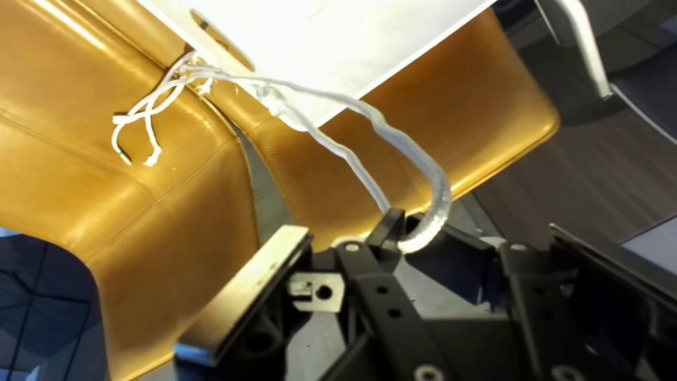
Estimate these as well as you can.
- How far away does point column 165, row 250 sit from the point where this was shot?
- 672 millimetres
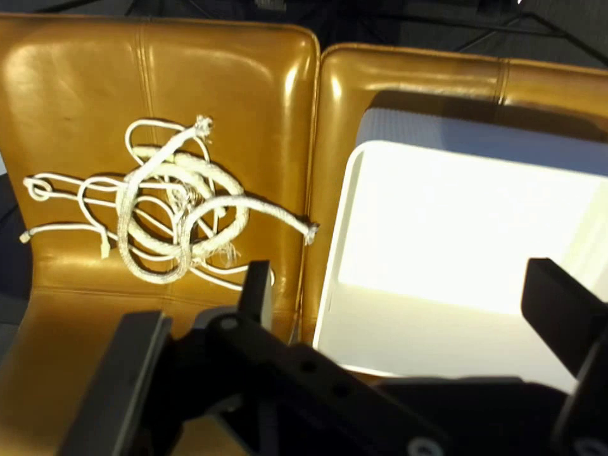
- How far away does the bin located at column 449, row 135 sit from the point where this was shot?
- 488 millimetres
